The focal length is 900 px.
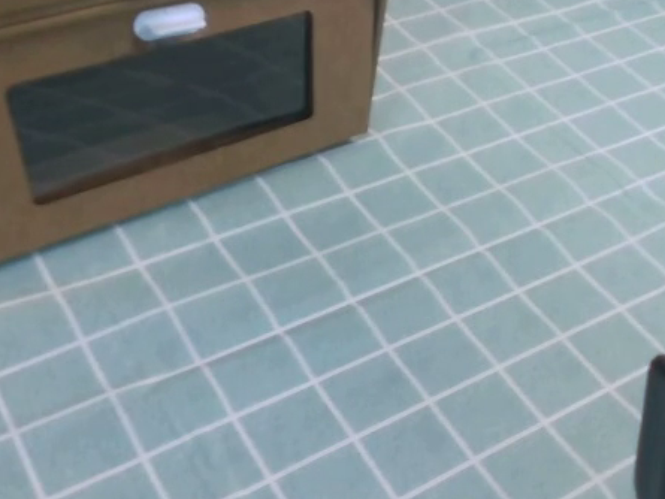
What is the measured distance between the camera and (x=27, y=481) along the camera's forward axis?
34.6 cm

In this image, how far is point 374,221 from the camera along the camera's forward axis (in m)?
0.455

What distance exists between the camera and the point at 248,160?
45.9cm

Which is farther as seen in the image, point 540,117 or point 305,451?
point 540,117

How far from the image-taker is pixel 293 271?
427 mm

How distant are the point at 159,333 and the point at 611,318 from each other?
8.25 inches

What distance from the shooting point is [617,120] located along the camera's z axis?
0.539 meters

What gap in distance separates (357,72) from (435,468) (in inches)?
8.03

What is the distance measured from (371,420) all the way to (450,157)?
180 mm

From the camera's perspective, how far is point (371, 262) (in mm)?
436

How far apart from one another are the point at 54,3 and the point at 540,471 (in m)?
0.262

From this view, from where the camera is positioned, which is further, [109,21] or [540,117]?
[540,117]

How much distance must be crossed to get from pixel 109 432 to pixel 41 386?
37mm

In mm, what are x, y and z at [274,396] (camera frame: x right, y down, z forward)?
(-24, 61, 379)

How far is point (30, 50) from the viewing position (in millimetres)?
352

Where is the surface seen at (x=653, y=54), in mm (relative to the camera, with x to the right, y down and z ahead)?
(214, -130, 597)

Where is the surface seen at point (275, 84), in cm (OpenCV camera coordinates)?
(-2.7, -8.0, 43.7)

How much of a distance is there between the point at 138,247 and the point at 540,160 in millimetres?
226

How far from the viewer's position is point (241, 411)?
37.3 centimetres

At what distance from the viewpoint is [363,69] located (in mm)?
460
